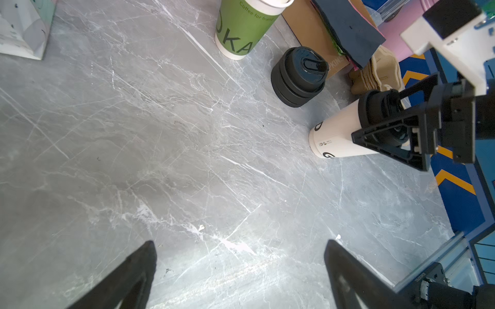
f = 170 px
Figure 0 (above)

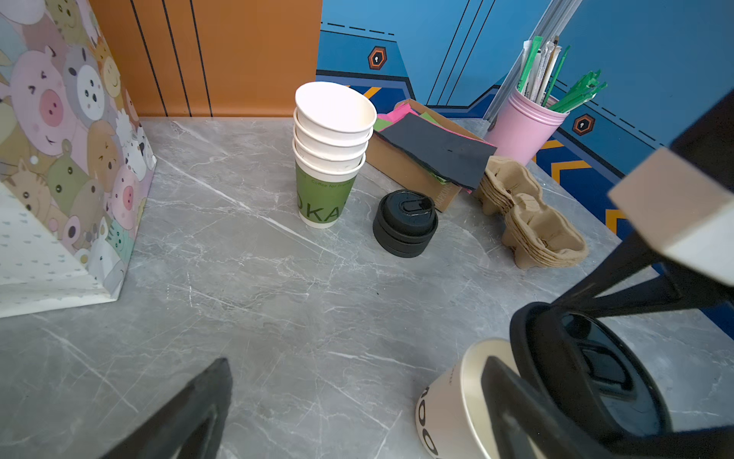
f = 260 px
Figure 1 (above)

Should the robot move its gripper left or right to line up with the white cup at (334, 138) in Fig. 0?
right
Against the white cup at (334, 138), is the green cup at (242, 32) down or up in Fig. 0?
up
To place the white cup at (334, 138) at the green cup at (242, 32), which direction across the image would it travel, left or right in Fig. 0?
left
